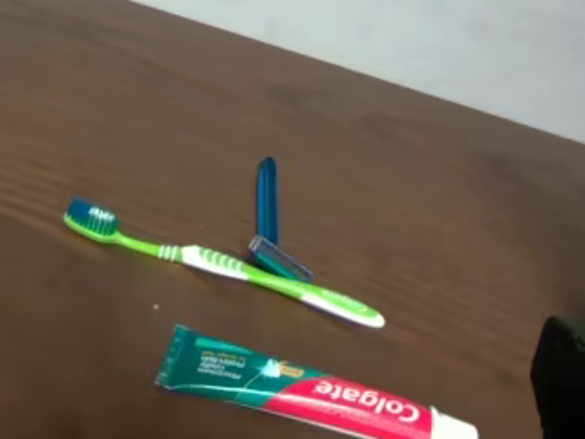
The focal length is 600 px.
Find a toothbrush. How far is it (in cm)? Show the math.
Location: (90, 220)
Opposite edges: (67, 212), (381, 327)
Apparent span = sqrt((381 - 67)**2 + (327 - 212)**2) = 334 px
True span ~ 18.5 cm
Distance from the camera = focal length * true span / apparent span = 600 * 18.5 / 334 = 33.2 cm
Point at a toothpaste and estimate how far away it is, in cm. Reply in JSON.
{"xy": [211, 368], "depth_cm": 26.8}
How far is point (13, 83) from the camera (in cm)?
44.1
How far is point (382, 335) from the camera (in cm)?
32.5
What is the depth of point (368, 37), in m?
0.60
